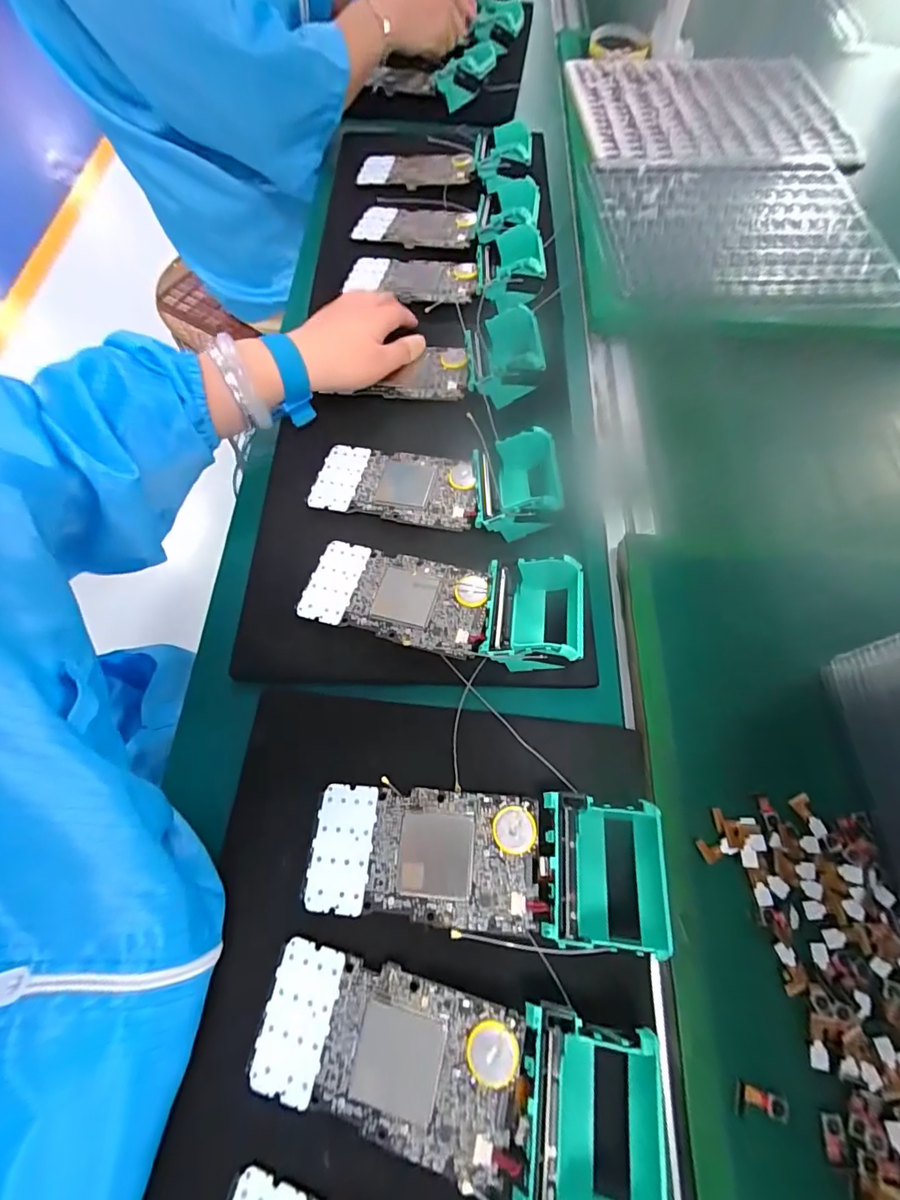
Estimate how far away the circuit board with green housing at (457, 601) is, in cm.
31.8
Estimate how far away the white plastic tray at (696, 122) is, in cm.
60.9
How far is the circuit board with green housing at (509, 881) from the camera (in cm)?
25.7
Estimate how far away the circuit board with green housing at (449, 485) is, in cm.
35.6
